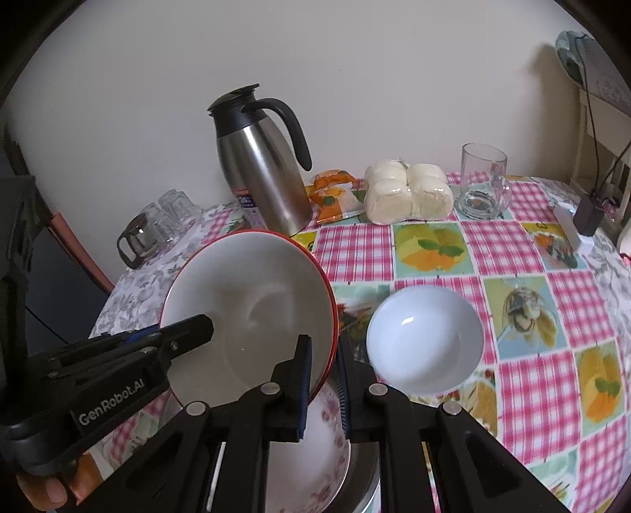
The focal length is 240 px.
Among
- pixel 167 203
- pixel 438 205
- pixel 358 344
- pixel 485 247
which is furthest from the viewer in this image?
pixel 167 203

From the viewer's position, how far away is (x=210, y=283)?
0.155 metres

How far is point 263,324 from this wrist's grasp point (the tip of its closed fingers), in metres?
0.057

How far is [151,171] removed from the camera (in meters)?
0.566

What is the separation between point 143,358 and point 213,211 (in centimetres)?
62.6

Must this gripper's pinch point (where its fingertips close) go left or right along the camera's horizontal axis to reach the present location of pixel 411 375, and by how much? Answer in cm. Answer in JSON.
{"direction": "right", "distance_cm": 9.1}

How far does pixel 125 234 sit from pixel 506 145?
3.173ft

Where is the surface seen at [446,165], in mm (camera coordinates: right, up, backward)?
(288, 257, -453)

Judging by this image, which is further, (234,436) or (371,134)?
(371,134)

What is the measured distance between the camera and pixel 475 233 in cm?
32.3

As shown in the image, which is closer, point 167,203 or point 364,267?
point 364,267

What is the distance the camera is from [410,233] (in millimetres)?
356

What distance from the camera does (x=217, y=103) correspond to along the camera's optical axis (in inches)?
10.61

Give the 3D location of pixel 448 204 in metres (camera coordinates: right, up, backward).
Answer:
(0.200, 0.115, -0.329)

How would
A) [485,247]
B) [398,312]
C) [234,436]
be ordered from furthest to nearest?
[485,247]
[398,312]
[234,436]

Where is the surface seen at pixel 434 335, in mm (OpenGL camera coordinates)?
(122, -61, -233)

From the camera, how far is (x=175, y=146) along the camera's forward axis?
50.5 centimetres

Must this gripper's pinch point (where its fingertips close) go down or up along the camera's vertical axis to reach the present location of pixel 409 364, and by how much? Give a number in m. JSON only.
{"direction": "down", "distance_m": 0.052}

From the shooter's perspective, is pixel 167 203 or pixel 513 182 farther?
pixel 167 203

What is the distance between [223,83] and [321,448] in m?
0.659

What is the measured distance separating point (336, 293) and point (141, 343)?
0.261 metres

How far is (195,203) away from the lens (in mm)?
645

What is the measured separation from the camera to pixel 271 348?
159mm

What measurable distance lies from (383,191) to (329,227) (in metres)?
0.119

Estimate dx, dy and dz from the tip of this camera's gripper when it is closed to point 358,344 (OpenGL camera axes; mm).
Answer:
(44, -40, -141)

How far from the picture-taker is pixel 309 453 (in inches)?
6.99

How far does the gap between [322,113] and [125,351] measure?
0.522m
